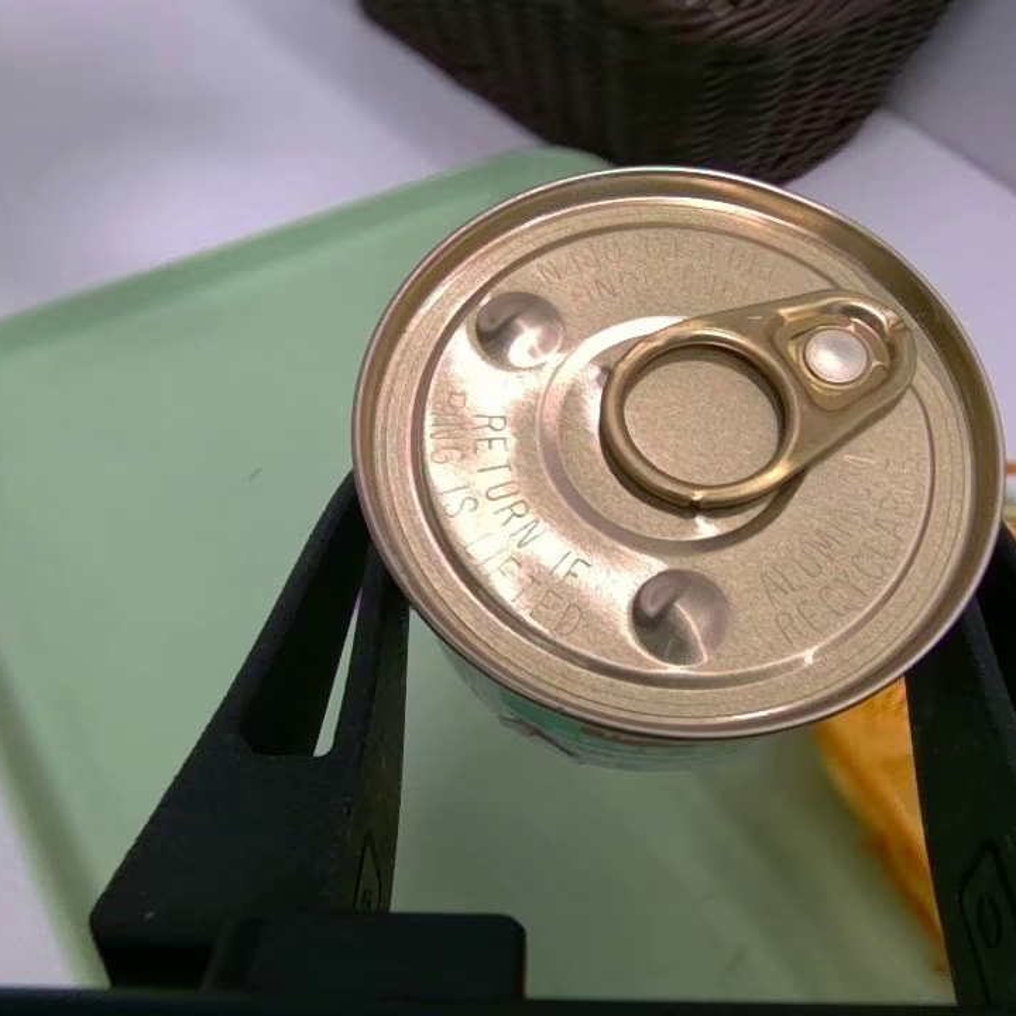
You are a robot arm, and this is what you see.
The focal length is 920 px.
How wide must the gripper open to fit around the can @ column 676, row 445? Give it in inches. around 2.6 in
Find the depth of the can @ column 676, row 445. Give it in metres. around 0.095 m
